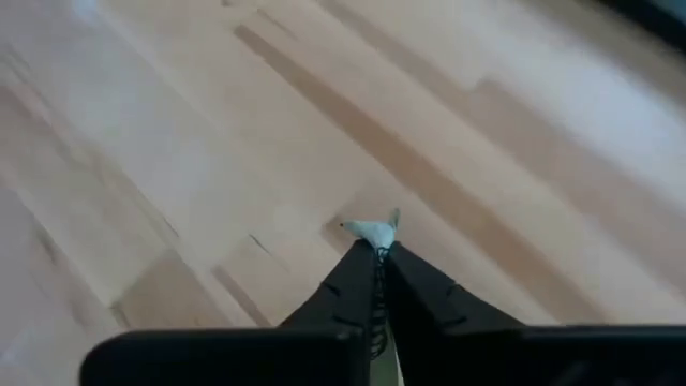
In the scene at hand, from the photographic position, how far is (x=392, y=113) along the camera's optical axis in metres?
0.176

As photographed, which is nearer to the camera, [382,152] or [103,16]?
[382,152]

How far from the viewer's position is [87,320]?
158 millimetres

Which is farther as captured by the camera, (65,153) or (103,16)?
(103,16)

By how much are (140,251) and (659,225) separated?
0.786 feet

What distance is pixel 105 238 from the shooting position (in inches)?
6.60

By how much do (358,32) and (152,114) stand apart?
12.0 cm

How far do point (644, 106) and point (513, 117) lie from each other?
6.4 centimetres

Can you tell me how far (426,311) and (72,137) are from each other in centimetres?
20.7

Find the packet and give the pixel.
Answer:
(374, 227)

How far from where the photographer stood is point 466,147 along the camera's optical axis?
16.9 centimetres

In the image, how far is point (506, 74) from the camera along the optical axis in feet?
0.584

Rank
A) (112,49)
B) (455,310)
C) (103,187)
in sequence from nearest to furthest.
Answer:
1. (455,310)
2. (103,187)
3. (112,49)

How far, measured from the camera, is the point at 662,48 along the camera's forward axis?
0.176m

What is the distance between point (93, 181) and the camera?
17.6 cm

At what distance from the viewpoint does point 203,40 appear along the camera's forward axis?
0.195 metres

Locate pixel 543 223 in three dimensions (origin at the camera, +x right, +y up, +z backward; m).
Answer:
(0.089, -0.013, -0.157)

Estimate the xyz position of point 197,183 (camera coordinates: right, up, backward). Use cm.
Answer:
(-7.5, 0.5, -17.2)
